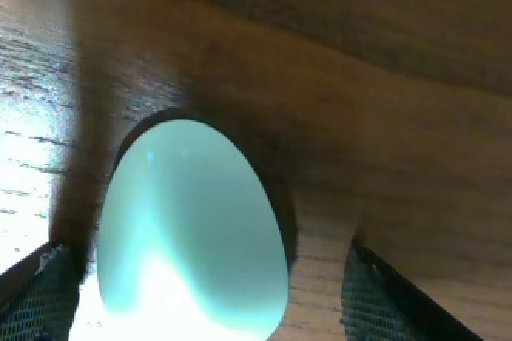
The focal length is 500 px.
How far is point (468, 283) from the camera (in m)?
0.10
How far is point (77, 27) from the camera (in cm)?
7.8
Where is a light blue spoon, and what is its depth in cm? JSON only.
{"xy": [192, 252], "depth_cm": 8.3}
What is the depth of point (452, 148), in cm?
8.6
